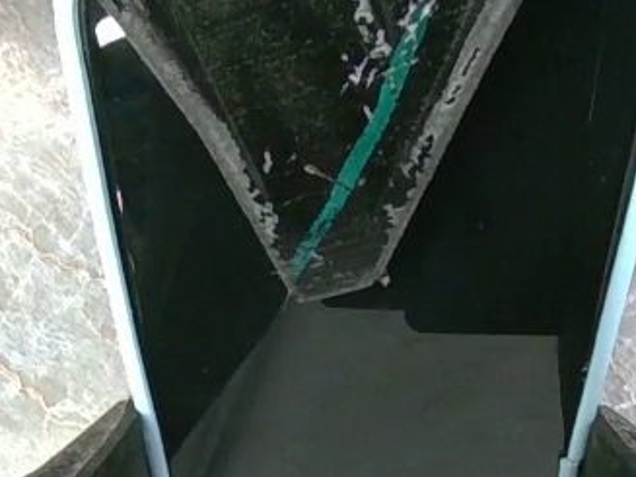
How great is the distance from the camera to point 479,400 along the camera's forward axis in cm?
13.0

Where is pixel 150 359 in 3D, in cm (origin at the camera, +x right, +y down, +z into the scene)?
(-2.6, 1.9, 13.0)

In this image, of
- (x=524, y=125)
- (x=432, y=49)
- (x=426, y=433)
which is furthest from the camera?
(x=426, y=433)

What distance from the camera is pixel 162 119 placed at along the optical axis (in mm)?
116

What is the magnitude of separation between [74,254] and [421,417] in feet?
0.777

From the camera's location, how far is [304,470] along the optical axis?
0.138 meters

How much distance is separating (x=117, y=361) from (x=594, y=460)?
9.71 inches

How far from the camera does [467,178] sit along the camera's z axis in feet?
0.383

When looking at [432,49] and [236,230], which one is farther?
[236,230]

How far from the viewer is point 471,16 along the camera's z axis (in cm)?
9.0

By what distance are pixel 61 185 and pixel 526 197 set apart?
257 millimetres

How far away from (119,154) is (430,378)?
5.6 cm

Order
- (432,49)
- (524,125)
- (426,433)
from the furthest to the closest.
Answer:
(426,433) > (524,125) > (432,49)

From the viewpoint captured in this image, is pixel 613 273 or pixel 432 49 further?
pixel 613 273

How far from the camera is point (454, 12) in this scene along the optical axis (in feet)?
0.294

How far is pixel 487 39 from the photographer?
0.301ft

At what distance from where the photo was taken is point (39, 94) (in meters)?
0.339

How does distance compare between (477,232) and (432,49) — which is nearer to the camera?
(432,49)

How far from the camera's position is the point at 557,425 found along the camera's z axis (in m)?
0.131

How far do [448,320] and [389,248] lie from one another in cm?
1.8

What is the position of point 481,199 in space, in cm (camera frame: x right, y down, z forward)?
(2.3, -0.5, 11.8)

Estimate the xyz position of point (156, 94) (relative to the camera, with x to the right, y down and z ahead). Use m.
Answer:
(-0.021, -0.019, 0.114)

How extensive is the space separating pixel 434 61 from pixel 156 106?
40 mm
